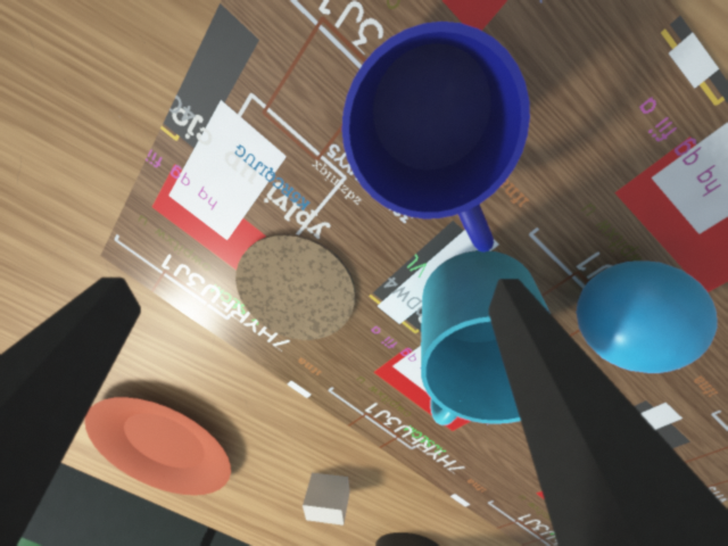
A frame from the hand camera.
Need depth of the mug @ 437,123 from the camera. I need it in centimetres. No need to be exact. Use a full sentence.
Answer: The estimated depth of the mug @ 437,123 from the camera is 21 centimetres.
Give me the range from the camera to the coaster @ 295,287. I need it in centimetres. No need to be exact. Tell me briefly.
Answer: The camera is separated from the coaster @ 295,287 by 28 centimetres.
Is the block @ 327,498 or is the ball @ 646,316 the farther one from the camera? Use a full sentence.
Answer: When the block @ 327,498 and the ball @ 646,316 are compared by camera distance, the farther is the block.
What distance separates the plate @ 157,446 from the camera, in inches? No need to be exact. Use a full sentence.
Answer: Looking through the camera, the plate @ 157,446 is about 17 inches away.
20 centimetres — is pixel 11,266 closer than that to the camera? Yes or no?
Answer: no
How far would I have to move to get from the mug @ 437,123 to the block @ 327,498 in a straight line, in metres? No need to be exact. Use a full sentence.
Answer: Taking depth into account, the mug @ 437,123 and the block @ 327,498 are 0.39 metres apart.
